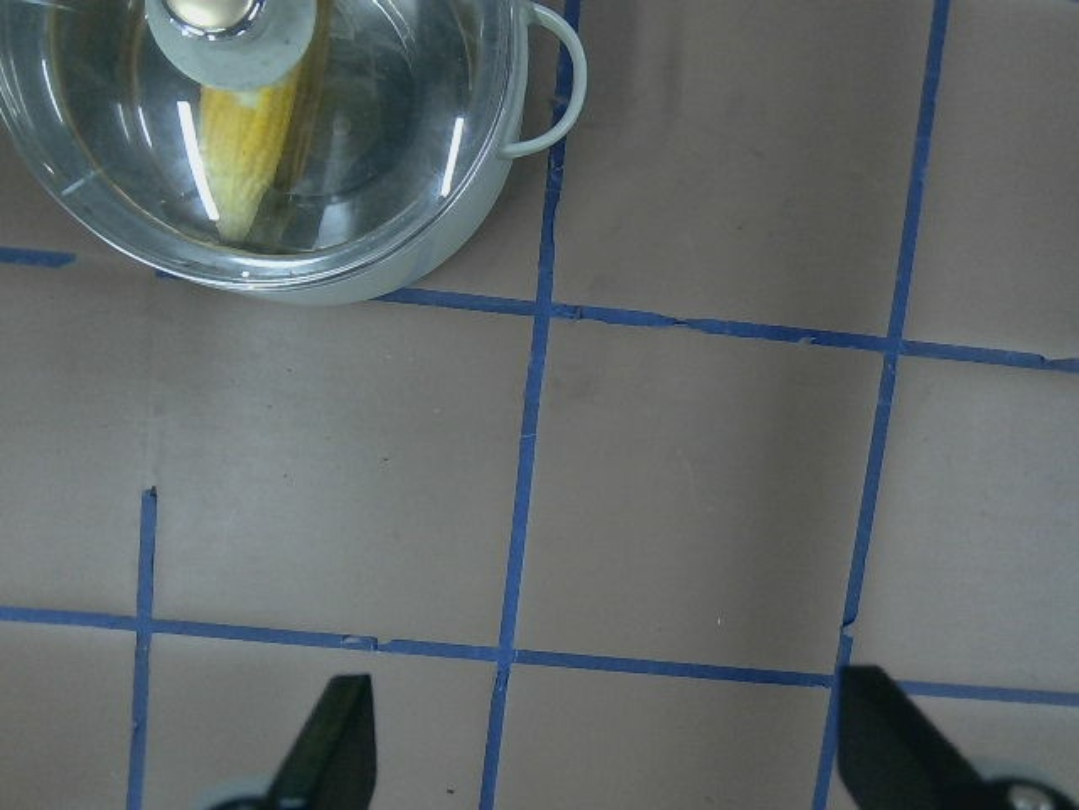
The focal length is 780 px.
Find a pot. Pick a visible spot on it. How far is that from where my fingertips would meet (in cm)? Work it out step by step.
Where the fingertips would meet: at (600, 687), depth: about 16.0 cm
Pot: at (422, 253), depth: about 40.9 cm
Forward = object depth - fingertip depth = 40.9 - 16.0 = 24.9 cm
Right of the fingertips: about -7.5 cm
Down from the fingertips: about -13.6 cm
Straight-line distance = sqrt(forward^2 + right^2 + down^2) = sqrt(24.9^2 + (-7.5)^2 + (-13.6)^2) = 29.3 cm
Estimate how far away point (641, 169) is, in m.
0.505
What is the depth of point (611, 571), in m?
0.534
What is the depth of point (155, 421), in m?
0.512
